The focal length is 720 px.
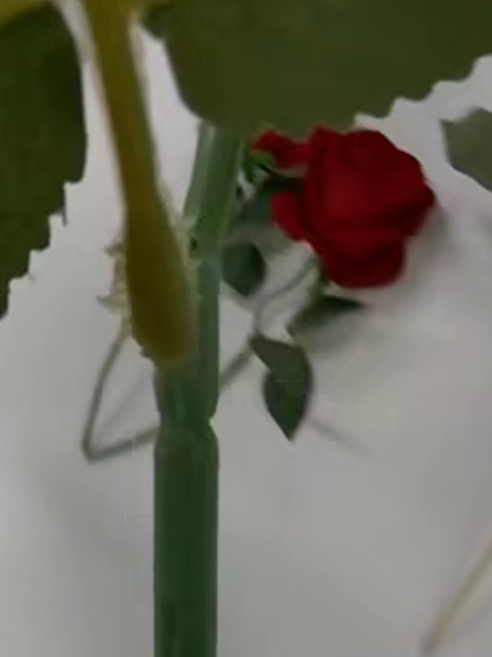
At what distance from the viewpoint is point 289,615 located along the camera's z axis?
0.402 metres

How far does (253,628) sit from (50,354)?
29.0cm

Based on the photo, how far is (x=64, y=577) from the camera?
503 mm

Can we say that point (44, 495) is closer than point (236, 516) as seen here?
No

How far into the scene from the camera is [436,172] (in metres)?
0.447

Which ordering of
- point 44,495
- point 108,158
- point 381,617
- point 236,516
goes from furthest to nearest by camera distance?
1. point 108,158
2. point 44,495
3. point 236,516
4. point 381,617

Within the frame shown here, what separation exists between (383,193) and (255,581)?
0.234 m

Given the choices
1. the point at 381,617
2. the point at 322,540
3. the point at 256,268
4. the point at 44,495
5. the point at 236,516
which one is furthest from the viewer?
the point at 44,495

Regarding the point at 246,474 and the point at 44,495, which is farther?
the point at 44,495

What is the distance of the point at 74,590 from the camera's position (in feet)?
1.625

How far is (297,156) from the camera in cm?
44.7

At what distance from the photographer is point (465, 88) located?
0.455 m

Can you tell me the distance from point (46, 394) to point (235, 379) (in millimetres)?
186

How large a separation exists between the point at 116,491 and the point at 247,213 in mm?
215

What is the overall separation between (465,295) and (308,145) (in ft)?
0.400

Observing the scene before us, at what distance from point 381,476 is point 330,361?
0.079m

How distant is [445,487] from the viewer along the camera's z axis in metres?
0.381

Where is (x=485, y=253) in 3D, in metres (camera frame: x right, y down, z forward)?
(0.130, -0.040, 0.413)

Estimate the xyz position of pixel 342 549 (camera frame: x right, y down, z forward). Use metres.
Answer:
(0.054, 0.124, 0.399)

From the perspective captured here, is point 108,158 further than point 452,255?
Yes

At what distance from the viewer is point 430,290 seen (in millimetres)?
423

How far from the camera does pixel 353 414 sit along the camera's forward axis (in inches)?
16.63

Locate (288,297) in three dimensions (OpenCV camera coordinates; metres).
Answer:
(0.026, -0.019, 0.474)
